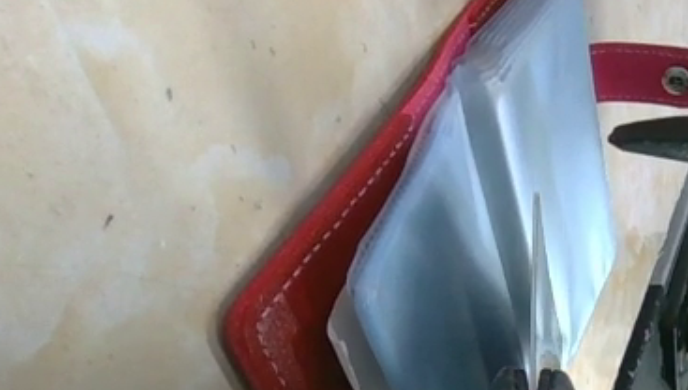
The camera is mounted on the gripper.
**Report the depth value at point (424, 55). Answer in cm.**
17.0

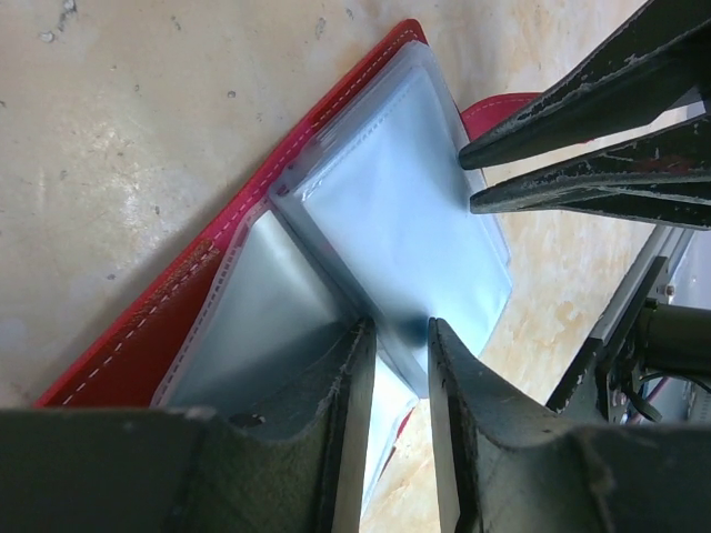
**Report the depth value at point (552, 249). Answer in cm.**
26.2

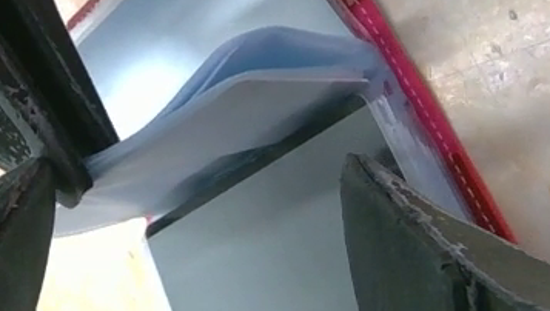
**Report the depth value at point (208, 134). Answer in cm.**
15.2

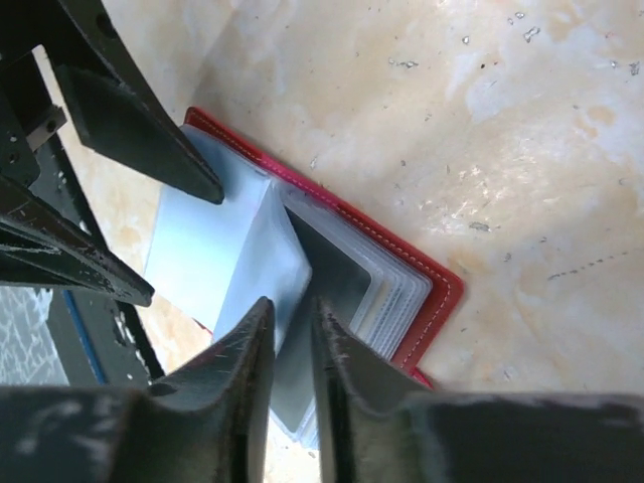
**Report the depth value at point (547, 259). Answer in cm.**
13.6

